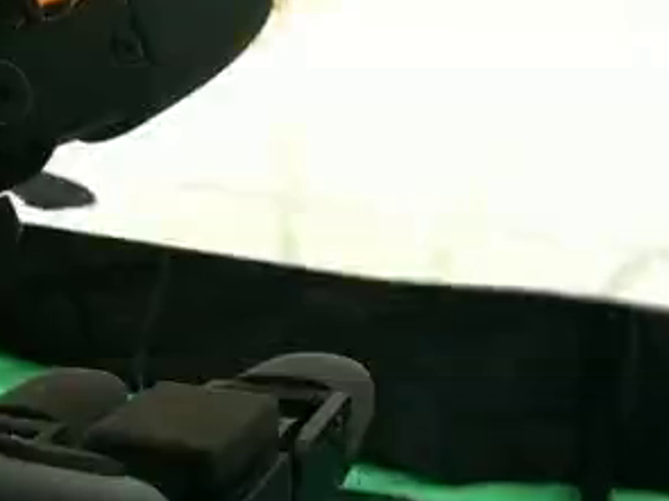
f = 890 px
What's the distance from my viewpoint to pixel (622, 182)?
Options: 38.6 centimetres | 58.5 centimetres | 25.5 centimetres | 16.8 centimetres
38.6 centimetres
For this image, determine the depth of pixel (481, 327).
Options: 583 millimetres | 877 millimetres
877 millimetres
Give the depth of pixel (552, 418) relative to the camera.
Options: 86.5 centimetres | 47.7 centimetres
86.5 centimetres
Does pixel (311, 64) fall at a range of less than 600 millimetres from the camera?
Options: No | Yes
Yes
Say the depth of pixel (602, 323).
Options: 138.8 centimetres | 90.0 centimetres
90.0 centimetres
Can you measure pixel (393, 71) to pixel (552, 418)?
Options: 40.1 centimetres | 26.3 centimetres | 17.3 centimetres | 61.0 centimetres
61.0 centimetres
